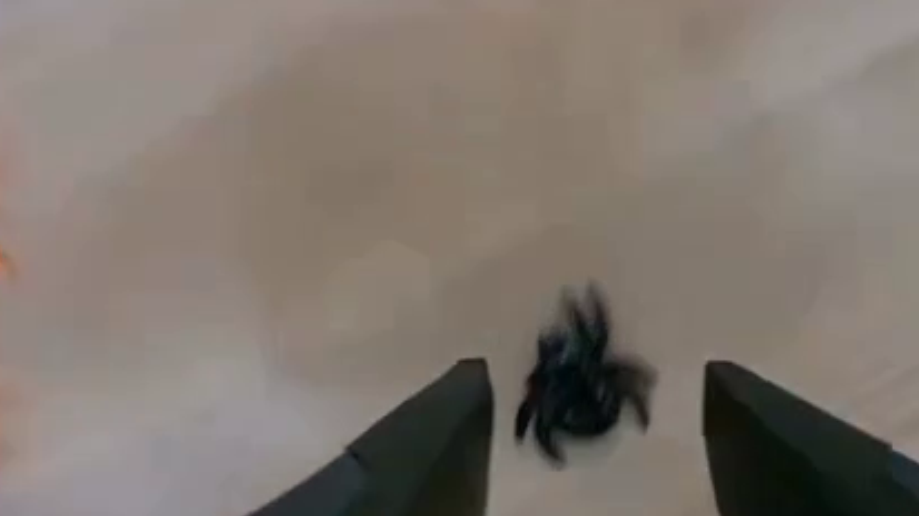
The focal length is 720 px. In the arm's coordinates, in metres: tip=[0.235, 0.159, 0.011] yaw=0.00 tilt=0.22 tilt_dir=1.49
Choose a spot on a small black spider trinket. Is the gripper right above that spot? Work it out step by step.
Small black spider trinket: pixel (579, 397)
Spot straight below the gripper: (596, 364)
Offset right in the picture ≈ -0.003 m
Offset up in the picture ≈ -0.006 m
Picture right, in the arm's axes = (cos(yaw), sin(yaw)) = (cos(0.00), sin(0.00)) = (1.000, 0.000)
Picture up, in the arm's axes = (-sin(yaw), cos(yaw)) = (0.000, 1.000)
Move = offset right × picture right + offset up × picture up = -0.003 × (1.000, 0.000) + (-0.006) × (0.000, 1.000) = (-0.003, -0.006) m
Target = tip + move = (0.235, 0.159) + (-0.003, -0.006) = (0.232, 0.153) m
Length of the move = √((-0.003)² + (-0.006)²) = 0.007 m
Lined up (within 0.02 m)? 0.007 < 0.02, so yes
